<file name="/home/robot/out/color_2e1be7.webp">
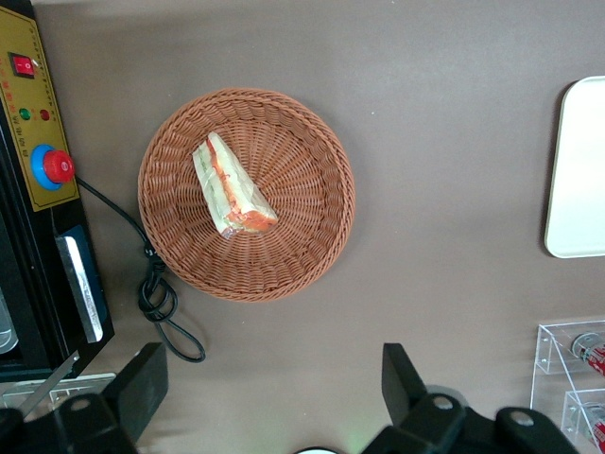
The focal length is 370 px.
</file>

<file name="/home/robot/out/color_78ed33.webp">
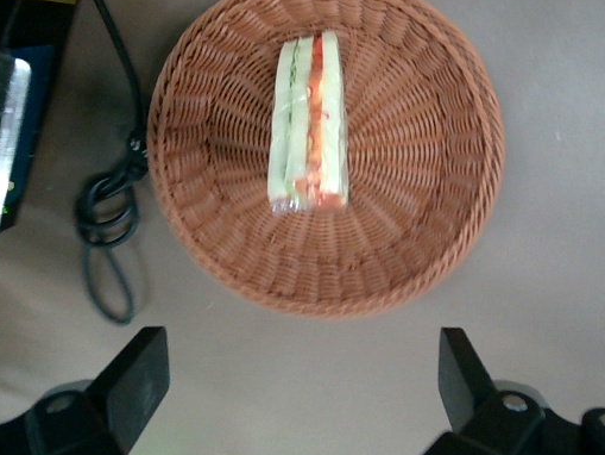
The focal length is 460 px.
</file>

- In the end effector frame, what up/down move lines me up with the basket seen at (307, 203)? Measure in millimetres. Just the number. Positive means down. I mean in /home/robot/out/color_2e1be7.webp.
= -30
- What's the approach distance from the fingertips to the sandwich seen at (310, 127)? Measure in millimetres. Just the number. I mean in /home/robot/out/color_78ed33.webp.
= 178
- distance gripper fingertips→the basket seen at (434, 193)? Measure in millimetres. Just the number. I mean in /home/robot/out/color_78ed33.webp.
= 283
